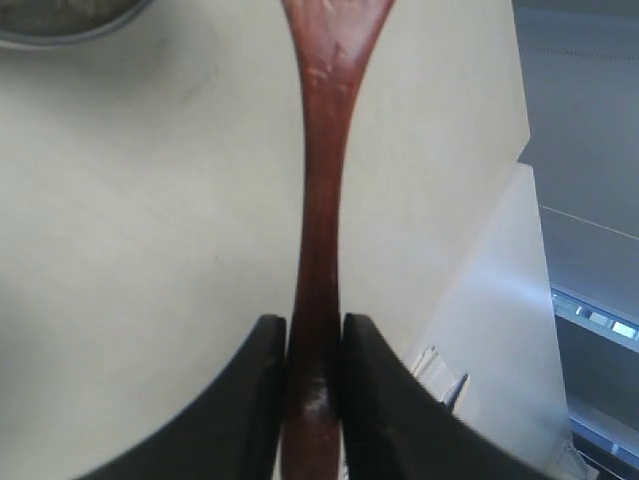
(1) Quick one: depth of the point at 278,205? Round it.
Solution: Close to 0.28 meters.
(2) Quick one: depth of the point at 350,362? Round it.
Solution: Close to 0.10 meters.
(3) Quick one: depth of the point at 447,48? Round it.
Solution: Close to 0.36 meters.
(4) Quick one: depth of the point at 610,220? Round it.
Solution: Close to 1.18 meters.
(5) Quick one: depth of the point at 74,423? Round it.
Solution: Close to 0.23 meters.
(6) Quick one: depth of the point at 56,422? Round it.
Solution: Close to 0.23 meters.
